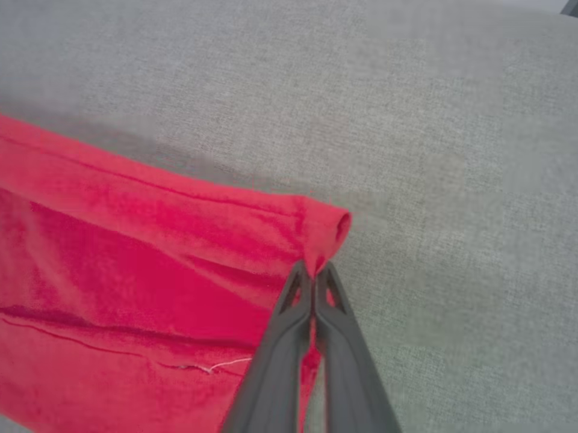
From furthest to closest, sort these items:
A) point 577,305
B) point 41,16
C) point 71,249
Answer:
point 41,16 > point 71,249 > point 577,305

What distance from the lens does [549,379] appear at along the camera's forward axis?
147 mm

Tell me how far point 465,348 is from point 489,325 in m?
0.019

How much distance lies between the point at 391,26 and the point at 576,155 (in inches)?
6.39

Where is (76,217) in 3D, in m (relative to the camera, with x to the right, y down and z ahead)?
(-0.133, 0.001, 0.193)

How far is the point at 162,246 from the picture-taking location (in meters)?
0.181

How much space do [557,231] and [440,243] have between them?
2.83 inches

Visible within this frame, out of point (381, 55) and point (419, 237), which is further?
point (381, 55)

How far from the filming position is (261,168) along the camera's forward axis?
0.201 metres

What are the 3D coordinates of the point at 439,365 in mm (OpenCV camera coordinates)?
(82, 82, 157)

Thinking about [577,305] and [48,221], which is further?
[48,221]

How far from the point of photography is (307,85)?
8.50 inches

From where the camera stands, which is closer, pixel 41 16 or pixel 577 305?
pixel 577 305

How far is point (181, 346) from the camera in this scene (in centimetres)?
17.2

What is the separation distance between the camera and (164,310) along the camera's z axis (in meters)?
0.181

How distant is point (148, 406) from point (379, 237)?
0.162m

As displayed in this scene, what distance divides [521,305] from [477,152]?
0.318 ft

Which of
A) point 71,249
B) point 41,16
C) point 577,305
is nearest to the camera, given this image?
point 577,305

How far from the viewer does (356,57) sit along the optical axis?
0.220 m

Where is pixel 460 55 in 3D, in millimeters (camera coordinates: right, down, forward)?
(129, -121, 214)

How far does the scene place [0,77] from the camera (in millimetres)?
267

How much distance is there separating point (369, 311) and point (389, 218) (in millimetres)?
57

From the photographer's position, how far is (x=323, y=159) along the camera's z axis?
197 millimetres
